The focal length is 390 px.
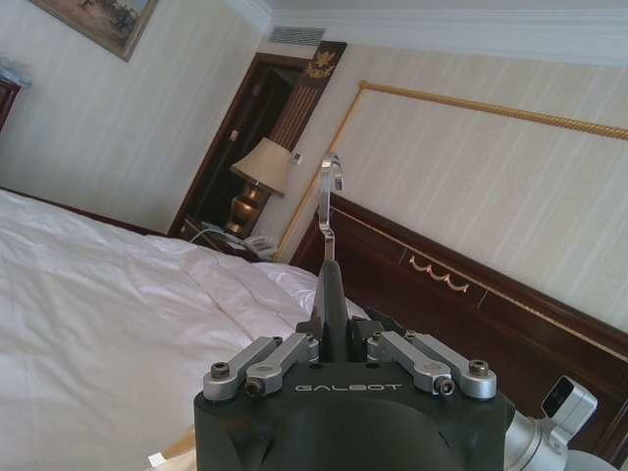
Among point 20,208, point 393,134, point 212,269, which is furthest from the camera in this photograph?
point 393,134

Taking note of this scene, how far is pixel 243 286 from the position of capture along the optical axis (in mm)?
1538

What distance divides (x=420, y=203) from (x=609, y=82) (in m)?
1.025

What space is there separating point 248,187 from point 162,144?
4.153 feet

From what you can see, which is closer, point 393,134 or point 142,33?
point 393,134

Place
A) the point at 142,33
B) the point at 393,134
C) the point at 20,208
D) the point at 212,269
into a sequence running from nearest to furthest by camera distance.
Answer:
the point at 20,208 < the point at 212,269 < the point at 393,134 < the point at 142,33

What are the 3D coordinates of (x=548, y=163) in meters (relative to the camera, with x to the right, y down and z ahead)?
(1.124, -0.374, 1.857)

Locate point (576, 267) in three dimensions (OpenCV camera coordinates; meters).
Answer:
(1.138, 0.118, 1.674)

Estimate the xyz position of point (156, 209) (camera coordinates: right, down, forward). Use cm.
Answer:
(-155.7, -30.3, 376.3)

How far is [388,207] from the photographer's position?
2.355 meters

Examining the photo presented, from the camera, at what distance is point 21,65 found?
271.4 cm

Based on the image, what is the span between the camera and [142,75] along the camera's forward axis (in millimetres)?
3225

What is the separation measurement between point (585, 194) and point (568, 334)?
0.633 m

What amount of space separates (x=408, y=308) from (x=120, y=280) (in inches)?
55.78

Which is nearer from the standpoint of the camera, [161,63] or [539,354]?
[539,354]

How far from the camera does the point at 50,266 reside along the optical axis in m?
1.035

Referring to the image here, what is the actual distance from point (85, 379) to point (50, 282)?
38.1cm

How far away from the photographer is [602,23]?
1.854 m

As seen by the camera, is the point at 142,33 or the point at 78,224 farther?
the point at 142,33

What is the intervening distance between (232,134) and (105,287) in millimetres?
2984

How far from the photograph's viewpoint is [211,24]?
3.410 metres

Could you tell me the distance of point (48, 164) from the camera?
3.053 meters

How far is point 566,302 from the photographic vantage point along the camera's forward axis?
166.1 centimetres
